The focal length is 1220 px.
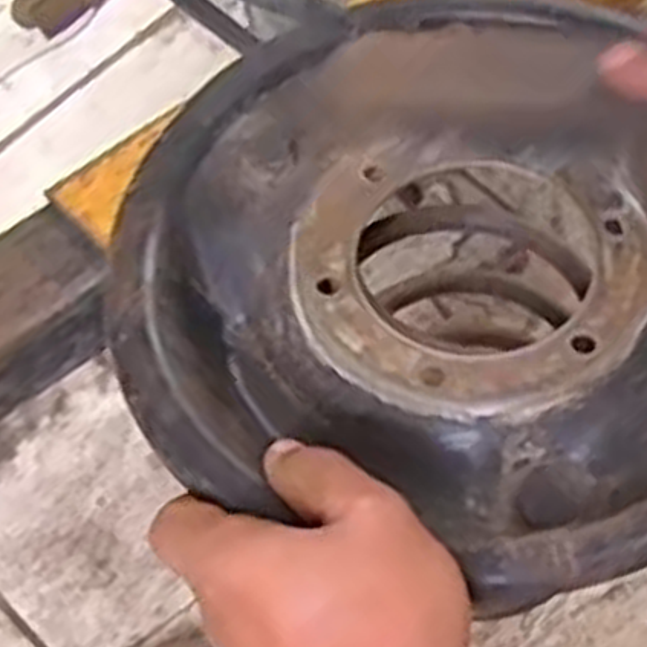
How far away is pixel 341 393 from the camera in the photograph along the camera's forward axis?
44.6 cm

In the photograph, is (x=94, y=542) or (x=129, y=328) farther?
(x=94, y=542)

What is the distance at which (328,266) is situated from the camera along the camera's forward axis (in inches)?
18.57

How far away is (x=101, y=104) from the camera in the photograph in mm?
885

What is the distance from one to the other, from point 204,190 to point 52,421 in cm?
34.8

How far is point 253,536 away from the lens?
37.9 centimetres

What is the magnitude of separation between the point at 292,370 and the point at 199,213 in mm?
78

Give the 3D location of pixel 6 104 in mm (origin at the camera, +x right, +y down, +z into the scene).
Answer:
(-220, -153, 900)

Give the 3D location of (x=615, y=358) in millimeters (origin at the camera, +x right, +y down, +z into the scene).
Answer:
(105, 13, 434)

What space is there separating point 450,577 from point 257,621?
59mm

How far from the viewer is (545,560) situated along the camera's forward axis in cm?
38.6

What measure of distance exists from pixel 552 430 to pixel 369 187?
130 mm

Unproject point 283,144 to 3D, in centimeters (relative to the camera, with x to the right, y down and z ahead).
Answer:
(-1.5, -7.0, 49.2)

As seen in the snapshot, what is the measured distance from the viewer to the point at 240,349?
478 millimetres

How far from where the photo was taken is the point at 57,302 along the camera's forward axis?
0.641 metres

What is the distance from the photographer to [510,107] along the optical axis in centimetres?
46.0

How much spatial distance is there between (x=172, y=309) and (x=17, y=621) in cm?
36.0

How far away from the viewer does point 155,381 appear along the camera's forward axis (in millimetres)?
442

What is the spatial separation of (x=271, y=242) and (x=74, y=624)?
35.4 cm
